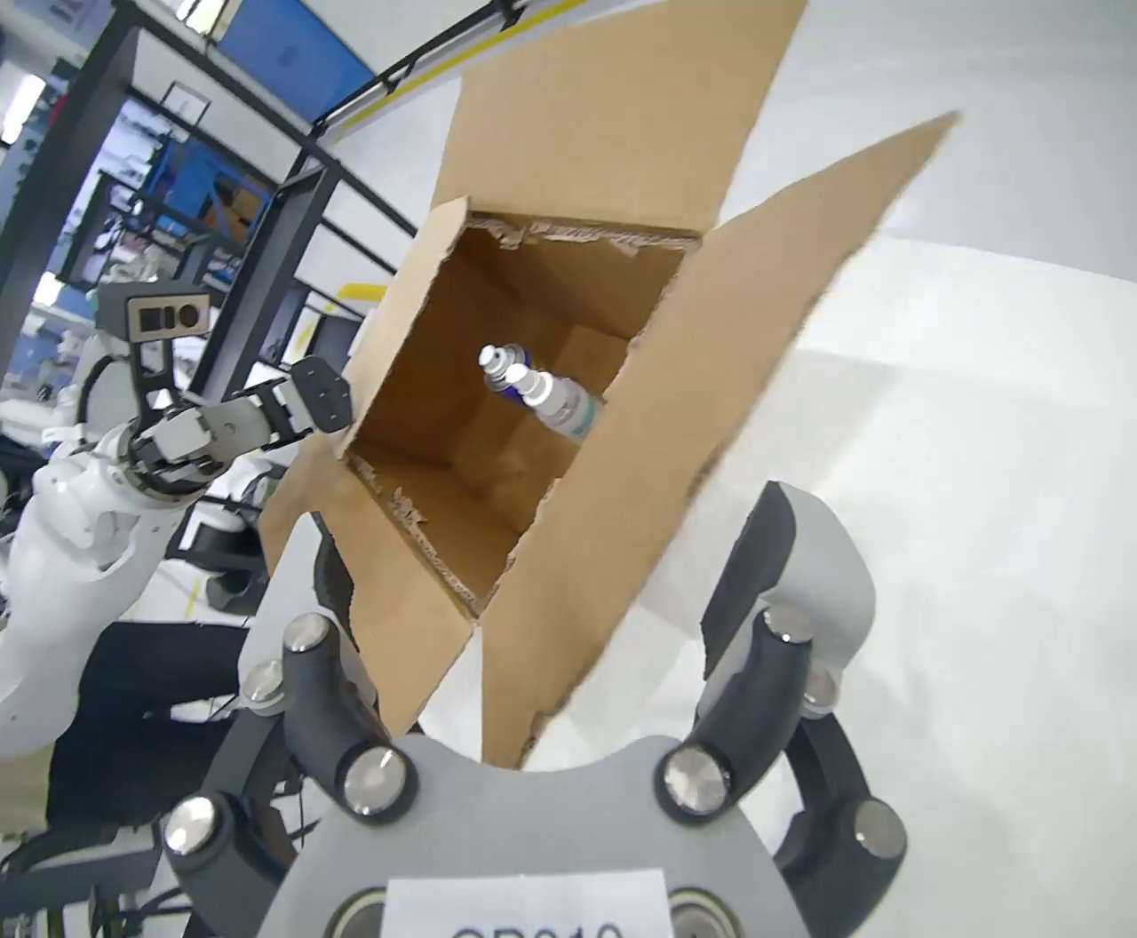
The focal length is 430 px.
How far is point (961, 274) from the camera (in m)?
0.266
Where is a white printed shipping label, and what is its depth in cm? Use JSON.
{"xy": [593, 903], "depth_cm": 4.8}
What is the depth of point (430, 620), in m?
0.250
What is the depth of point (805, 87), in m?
1.068
